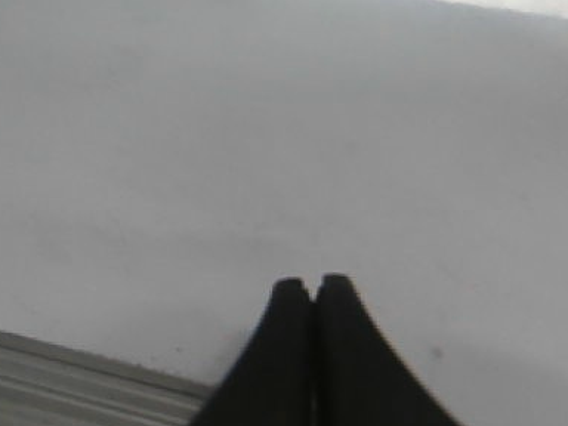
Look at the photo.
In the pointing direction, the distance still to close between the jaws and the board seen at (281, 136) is 2.6 inches.
